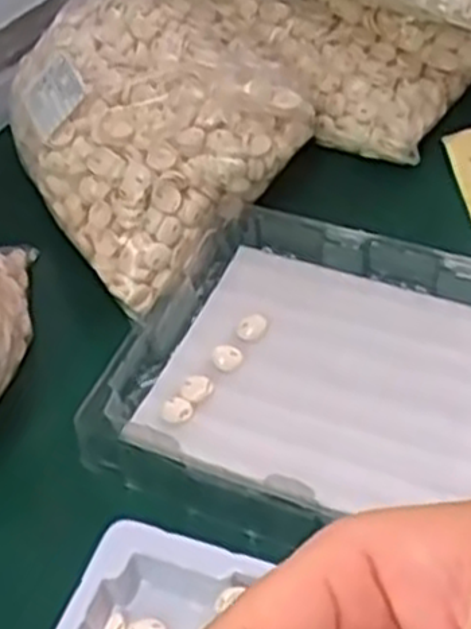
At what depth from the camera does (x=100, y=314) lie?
527 millimetres

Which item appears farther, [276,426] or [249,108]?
[249,108]

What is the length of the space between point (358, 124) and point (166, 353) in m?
0.20

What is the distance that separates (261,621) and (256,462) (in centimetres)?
27.3

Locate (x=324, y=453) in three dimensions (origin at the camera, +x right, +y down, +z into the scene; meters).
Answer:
(0.041, 0.064, 0.446)

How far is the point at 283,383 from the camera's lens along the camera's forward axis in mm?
479

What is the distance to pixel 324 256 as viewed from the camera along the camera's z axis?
1.748 ft

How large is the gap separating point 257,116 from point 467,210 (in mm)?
136

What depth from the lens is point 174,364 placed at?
0.49 meters

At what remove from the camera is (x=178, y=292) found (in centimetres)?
51.2

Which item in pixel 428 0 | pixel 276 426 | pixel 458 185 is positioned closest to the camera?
pixel 276 426

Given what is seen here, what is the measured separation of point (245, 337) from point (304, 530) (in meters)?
0.12

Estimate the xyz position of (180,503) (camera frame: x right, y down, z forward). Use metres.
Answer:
(-0.025, 0.088, 0.453)

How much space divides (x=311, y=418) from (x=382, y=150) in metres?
0.20

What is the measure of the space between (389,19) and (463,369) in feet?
0.82

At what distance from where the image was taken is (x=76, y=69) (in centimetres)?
55.7

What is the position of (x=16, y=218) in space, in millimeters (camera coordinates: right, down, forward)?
(-132, -58, 578)

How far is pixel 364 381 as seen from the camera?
1.549 ft

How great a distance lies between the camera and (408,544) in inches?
7.33

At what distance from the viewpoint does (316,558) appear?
18.4 centimetres

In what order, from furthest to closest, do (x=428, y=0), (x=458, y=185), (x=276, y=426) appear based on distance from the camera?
(x=458, y=185) > (x=428, y=0) > (x=276, y=426)

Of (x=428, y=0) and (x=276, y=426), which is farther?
(x=428, y=0)

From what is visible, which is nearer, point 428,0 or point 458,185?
point 428,0
